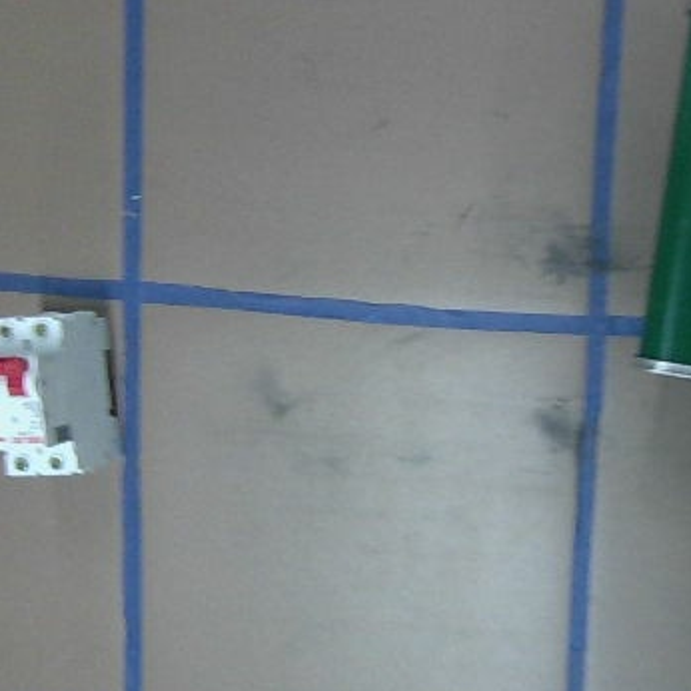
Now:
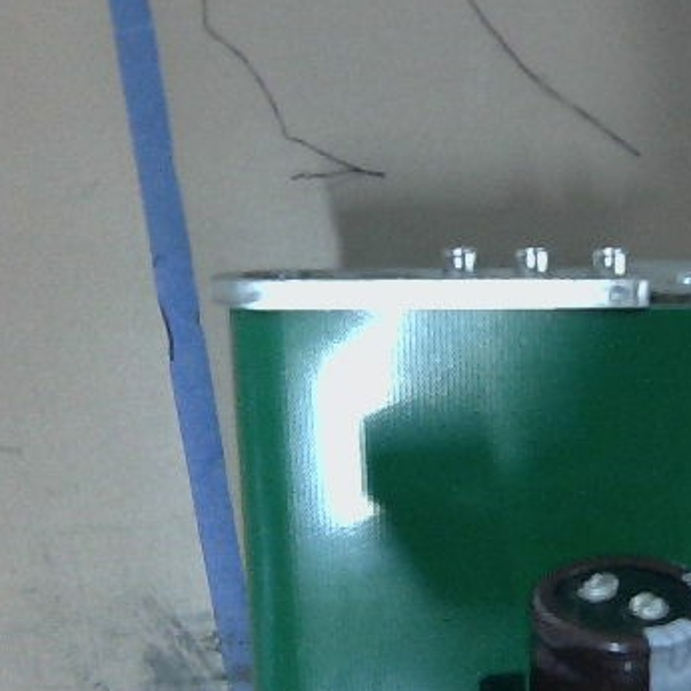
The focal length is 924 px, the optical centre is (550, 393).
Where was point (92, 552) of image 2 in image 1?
[534, 180]
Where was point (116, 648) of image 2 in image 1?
[533, 237]
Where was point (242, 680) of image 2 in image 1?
[598, 266]
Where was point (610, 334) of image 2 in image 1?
out of view
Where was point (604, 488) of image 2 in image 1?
out of view
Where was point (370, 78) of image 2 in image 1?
out of view
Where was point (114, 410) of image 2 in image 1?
[564, 103]
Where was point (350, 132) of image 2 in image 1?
out of view
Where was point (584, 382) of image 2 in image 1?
out of view
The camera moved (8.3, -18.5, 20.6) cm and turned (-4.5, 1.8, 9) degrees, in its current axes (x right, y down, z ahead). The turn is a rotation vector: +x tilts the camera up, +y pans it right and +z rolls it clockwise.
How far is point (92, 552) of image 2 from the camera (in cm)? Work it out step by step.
Same point in image 1: (534, 180)
Lens distortion: small
Without the rotation = (534, 180) rotated by (4.5, -1.8, -9) degrees = (465, 109)
Shift in y = 109 − 552 = -443 px
Pixels from centre = 109 − 393 = -284 px
Depth = (focal length × move down − pixels from centre × move ahead) / shift = (924 × (-18.5) − (-284) × 20.6) / (-443) = (-17094 − (-5850.4)) / (-443) = -11243.6 / (-443) = 25.4 cm
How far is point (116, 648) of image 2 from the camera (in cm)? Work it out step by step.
Same point in image 1: (533, 237)
Lens distortion: small
Without the rotation = (533, 237) rotated by (4.5, -1.8, -9) degrees = (473, 168)
Shift in y = 168 − 648 = -480 px
Pixels from centre = 168 − 393 = -225 px
Depth = (focal length × move down − pixels from centre × move ahead) / shift = (924 × (-18.5) − (-225) × 20.6) / (-480) = (-17094 − (-4635)) / (-480) = -12459 / (-480) = 26.0 cm
